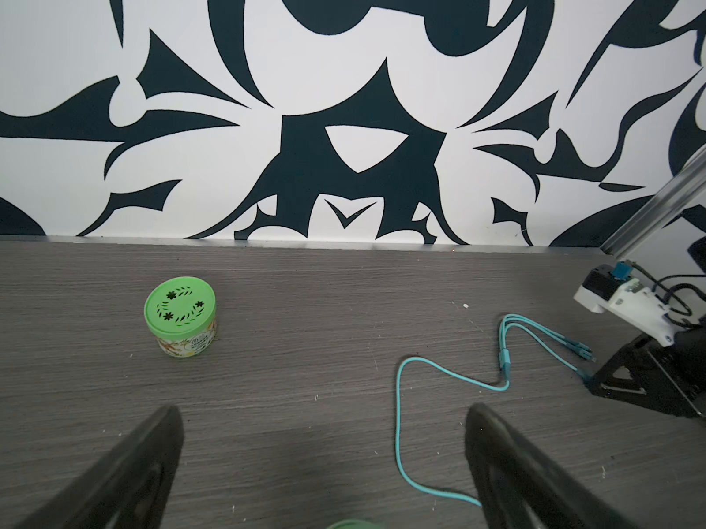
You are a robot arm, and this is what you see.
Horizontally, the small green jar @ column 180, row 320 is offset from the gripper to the left.
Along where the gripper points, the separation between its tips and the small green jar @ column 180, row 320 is 175 millimetres.
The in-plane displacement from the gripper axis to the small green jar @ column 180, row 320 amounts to 138 millimetres left and 102 millimetres down.
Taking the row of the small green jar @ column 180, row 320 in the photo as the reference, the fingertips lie below it.
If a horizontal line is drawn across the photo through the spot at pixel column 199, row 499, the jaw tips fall above it.
